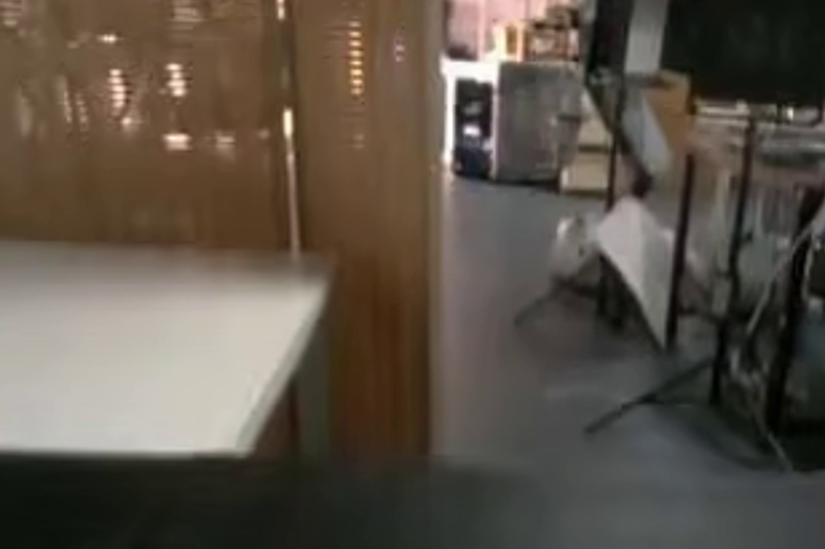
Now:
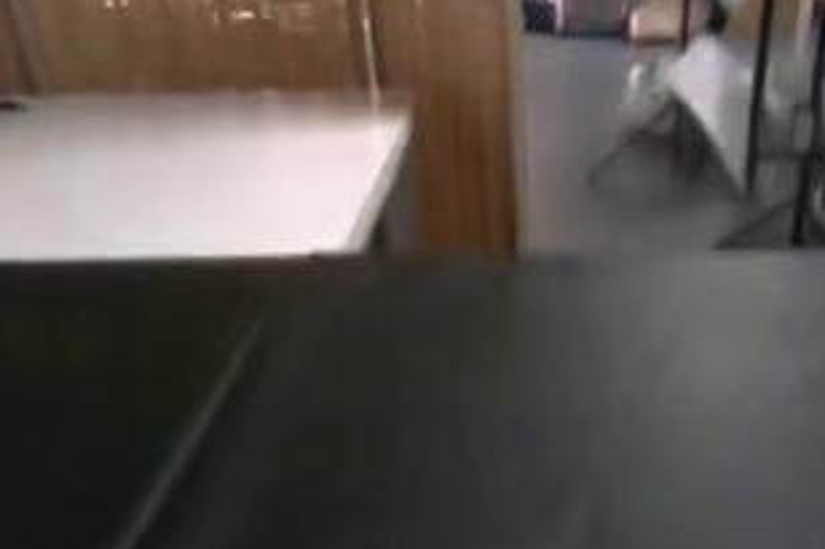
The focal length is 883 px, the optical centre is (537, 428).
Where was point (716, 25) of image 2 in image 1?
[640, 190]
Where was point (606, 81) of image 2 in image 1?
[536, 230]
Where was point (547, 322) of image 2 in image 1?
[447, 548]
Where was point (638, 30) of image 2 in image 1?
[568, 184]
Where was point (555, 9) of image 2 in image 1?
[490, 158]
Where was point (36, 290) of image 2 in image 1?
out of view
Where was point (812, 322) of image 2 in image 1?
out of view
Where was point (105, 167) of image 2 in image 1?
out of view
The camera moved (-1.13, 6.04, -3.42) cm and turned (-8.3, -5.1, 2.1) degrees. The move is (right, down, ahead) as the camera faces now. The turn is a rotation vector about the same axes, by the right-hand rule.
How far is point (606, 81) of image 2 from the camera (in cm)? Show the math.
Same point in image 1: (536, 230)
Lens distortion: small
Corrected for the turn = (536, 230) rotated by (8.3, 5.1, -2.1) degrees = (607, 88)
Shift in y = 88 - 81 = 7 px, too small to triangulate
Estimated depth ≈ 482.6 cm
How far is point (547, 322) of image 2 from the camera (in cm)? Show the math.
Same point in image 1: (447, 548)
Lens distortion: small
Corrected for the turn = (447, 548) rotated by (8.3, 5.1, -2.1) degrees = (529, 421)
Shift in y = 421 - 322 = 99 px
Pixels from centre = 421 - 428 = -7 px
Depth = (focal length · move down - pixels from centre · move ahead) / shift = (883 · 6.04 - (-7) · (-3.42)) / 99 = (5333.32 - 23.94) / 99 = 5309.38 / 99 = 53.6 cm
